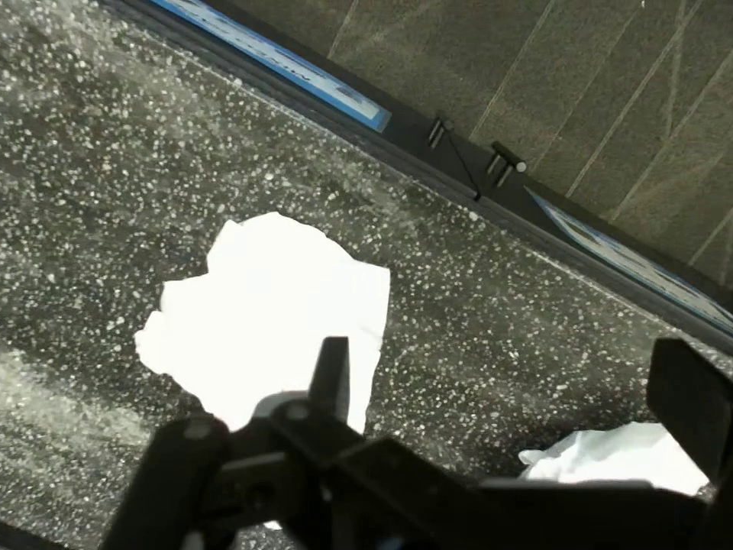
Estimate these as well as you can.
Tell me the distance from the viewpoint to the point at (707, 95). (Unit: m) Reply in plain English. Maybe 1.025 m.
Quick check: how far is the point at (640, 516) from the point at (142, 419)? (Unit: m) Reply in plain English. Just about 0.295 m.
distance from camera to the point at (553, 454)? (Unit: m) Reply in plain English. Maybe 0.291 m.
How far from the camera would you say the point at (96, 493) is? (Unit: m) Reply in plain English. The point at (96, 493) sits about 0.344 m away.
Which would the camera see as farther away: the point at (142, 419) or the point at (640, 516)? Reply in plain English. The point at (142, 419) is further away.
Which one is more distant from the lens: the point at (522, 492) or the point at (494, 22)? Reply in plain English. My answer is the point at (494, 22).
